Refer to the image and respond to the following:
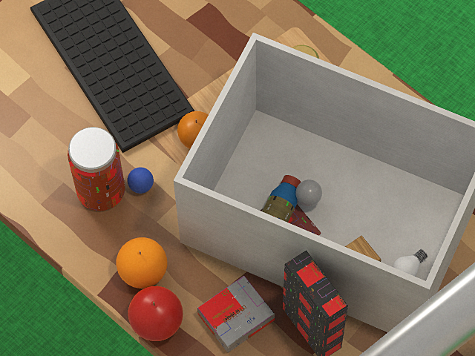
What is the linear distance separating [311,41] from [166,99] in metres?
0.254

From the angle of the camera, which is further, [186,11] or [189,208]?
[186,11]

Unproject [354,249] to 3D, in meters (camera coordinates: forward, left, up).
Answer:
(2.296, -0.171, -0.105)

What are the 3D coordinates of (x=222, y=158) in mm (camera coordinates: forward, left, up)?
(2357, 23, 30)

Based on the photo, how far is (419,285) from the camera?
6.857 ft

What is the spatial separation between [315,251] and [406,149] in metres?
0.277

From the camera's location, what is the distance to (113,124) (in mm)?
2425

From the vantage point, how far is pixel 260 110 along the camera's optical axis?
2.443 m

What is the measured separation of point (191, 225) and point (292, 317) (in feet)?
0.656

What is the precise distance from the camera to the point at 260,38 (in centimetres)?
225.4

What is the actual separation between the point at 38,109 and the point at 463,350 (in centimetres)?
75.5

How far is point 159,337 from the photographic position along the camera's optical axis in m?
2.250

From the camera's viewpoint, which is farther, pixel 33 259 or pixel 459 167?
pixel 33 259

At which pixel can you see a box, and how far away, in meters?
(314, 305), 2.132 meters

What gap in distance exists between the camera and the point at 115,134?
2.421m

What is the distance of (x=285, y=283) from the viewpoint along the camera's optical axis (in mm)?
2211

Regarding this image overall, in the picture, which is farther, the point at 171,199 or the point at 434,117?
the point at 171,199

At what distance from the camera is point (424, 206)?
2.376 meters
